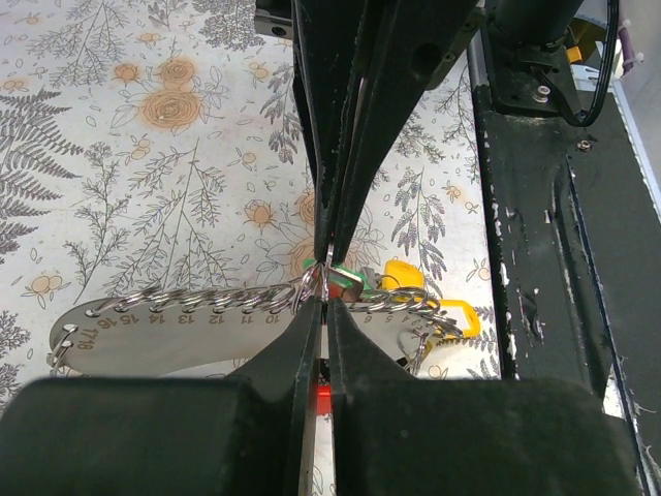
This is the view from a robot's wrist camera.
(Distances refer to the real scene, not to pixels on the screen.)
As the crow flies, the point at (486, 222) to the point at (411, 23) is 20.1 centimetres.
From the viewpoint of this photo, the point at (544, 224) is 27.2 centimetres away.
In camera coordinates, the point at (625, 428) has a depth of 21.0 centimetres.
Of the point at (220, 330) and the point at (178, 212), the one in front from the camera's view is the point at (220, 330).
